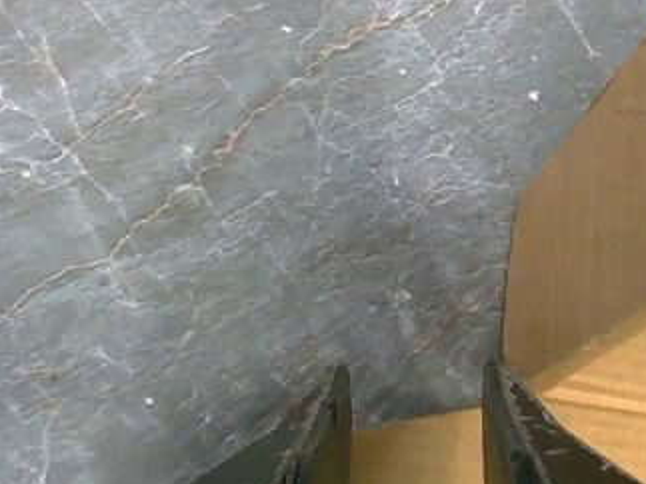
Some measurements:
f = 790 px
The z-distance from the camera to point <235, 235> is 17.3 centimetres.
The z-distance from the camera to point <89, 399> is 15.8 centimetres.
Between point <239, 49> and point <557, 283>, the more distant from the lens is point <239, 49>.
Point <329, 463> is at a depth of 11.1 centimetres.
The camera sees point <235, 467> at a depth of 9.8 centimetres.
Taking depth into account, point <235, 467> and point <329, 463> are 1.8 centimetres apart.
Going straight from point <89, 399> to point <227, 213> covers 4.8 centimetres.
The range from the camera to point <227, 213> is 17.5 centimetres.
